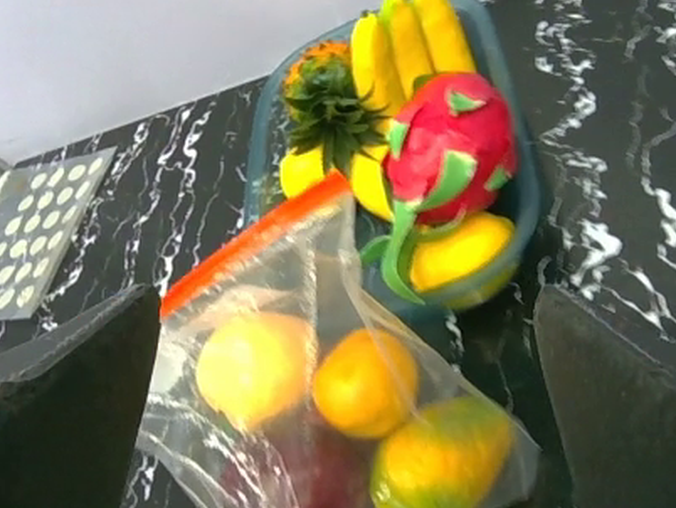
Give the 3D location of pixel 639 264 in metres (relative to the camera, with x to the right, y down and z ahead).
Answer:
(0.222, 0.008, 0.478)

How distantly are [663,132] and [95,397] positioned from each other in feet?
1.746

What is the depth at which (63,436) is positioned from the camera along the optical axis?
0.337ft

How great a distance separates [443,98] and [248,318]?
0.209m

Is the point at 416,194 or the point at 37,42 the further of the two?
the point at 37,42

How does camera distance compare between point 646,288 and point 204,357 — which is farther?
point 646,288

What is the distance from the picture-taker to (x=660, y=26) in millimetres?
592

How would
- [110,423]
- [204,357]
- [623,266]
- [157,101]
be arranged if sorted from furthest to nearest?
[157,101] > [623,266] > [204,357] > [110,423]

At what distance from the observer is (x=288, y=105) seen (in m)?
0.623

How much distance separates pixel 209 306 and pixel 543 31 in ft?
1.570

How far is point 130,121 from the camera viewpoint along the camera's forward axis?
37.44 inches

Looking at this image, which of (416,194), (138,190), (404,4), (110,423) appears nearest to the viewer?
(110,423)

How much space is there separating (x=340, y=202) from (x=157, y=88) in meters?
0.644

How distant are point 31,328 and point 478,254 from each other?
1.858 ft

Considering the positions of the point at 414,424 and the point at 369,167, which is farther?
the point at 369,167

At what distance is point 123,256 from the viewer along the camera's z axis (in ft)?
2.553

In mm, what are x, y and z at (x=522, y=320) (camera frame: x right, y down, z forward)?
(140, 50, 500)

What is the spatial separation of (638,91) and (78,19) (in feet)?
2.137

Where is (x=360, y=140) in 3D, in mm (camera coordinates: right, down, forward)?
(20, -100, 575)

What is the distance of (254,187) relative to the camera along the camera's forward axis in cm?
70.9

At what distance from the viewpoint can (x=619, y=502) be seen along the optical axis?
10.6 centimetres

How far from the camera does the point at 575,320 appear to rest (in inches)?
4.90

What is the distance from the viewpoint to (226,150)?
80.2 centimetres
